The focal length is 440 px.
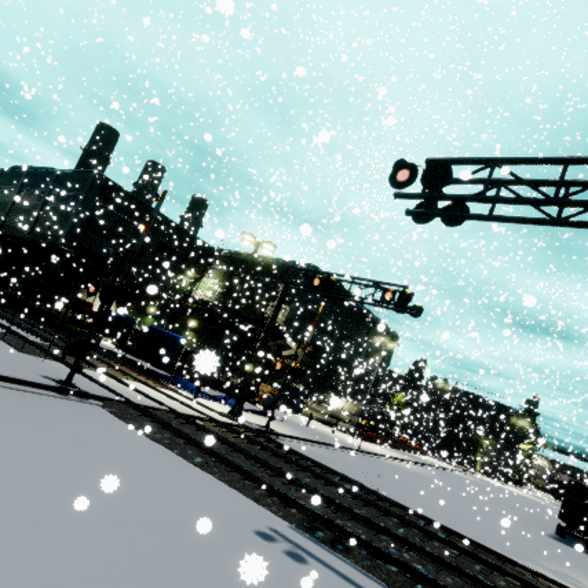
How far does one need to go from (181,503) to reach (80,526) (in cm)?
265

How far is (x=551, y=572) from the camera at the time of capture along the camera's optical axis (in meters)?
15.1

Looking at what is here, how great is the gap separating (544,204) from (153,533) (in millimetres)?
9220

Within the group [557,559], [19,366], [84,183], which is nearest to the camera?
[19,366]

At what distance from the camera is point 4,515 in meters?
5.90

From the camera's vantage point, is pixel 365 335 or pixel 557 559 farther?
pixel 365 335

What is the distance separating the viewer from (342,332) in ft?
172

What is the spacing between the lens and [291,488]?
1299 centimetres

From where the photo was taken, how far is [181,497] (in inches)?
355

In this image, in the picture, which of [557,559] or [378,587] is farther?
[557,559]

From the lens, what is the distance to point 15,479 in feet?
23.3

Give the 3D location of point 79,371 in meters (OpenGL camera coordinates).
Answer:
(-7.33, -2.71, -15.19)

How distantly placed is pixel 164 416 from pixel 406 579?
10961mm

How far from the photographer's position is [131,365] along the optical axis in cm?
2997

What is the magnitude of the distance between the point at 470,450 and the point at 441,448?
181 inches

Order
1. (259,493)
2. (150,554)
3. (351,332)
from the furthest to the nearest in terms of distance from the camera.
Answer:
(351,332) > (259,493) > (150,554)

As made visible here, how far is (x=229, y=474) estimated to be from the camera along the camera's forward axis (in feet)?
39.1

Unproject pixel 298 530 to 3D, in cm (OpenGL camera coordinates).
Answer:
(10, -541, -959)

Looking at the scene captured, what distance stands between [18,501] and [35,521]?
1.97 ft

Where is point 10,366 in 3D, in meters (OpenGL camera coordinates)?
(-9.30, -2.47, -14.68)

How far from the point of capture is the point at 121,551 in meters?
6.03

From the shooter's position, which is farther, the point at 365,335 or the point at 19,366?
the point at 365,335

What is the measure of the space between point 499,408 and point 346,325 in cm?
3653
